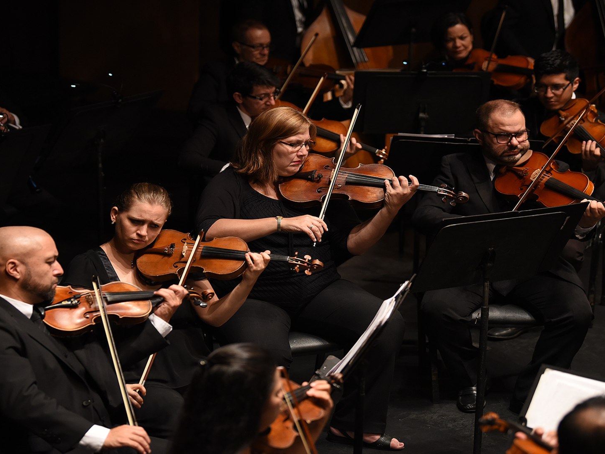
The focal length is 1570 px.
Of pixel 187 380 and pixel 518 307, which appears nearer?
pixel 187 380

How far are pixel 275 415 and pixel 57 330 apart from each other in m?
1.24

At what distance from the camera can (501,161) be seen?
6.79 m

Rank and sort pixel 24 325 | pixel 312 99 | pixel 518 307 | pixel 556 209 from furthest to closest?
pixel 312 99 > pixel 518 307 > pixel 556 209 > pixel 24 325

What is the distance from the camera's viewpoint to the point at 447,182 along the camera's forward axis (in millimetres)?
6886

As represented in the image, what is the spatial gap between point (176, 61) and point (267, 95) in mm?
6536

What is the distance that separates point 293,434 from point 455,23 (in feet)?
21.0

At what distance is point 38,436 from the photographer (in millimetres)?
4365

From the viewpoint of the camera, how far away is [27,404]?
4.16 metres

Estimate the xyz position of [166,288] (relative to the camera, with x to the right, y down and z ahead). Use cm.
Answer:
(-47, 21, 545)

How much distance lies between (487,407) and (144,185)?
6.22ft

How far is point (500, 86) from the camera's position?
9858 mm

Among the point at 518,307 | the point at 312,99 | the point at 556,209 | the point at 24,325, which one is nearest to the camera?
the point at 24,325

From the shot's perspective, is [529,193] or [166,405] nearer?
[166,405]

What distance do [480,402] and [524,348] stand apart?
2.31 m

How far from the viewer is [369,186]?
6303 millimetres

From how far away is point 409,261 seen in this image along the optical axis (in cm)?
1011

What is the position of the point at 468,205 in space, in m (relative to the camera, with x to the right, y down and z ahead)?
(0.72, -0.09, 6.81)

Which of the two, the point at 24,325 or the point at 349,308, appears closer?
the point at 24,325

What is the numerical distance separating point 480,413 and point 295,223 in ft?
3.29

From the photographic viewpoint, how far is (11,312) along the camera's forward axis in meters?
4.43

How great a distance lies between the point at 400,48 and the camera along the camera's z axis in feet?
42.3

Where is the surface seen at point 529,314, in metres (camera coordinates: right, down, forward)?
(0.95, 0.36, 6.54)
